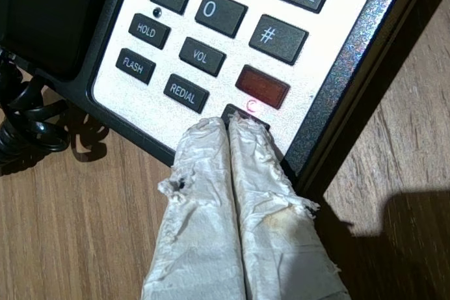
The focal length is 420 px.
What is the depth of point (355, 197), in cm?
13.9
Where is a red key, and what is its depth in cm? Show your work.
Position in the image: (261, 85)
Endpoints: (239, 75), (284, 98)
Size in pixels = sqrt((284 - 239)^2 + (98 - 75)^2) = 51 px
Actual size ≈ 1.5 cm
Distance from the camera = focal length * actual size / size in pixels = 420 * 1.5 / 51 = 12.4 cm
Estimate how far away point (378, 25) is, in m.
0.103
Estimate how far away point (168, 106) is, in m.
0.133
